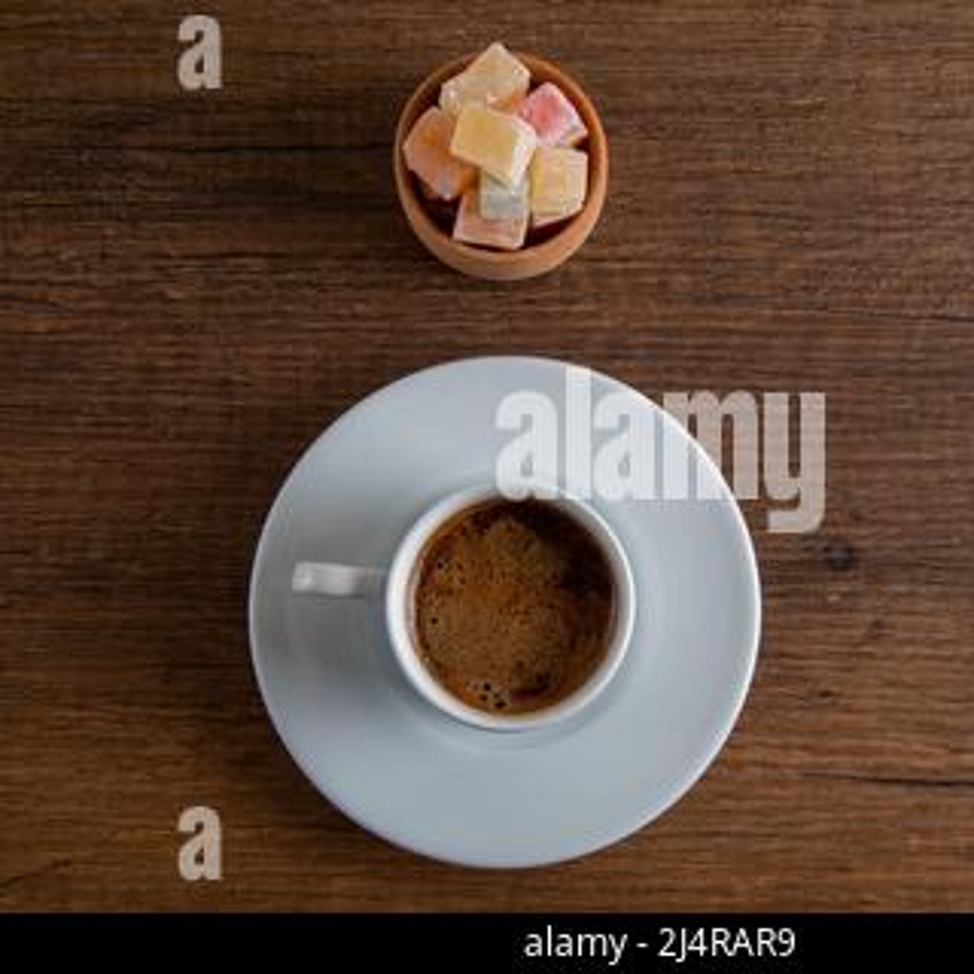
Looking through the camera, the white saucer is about 60.0 centimeters away.
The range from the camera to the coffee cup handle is 57.5 centimeters.
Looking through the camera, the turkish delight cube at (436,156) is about 60.5 centimeters away.
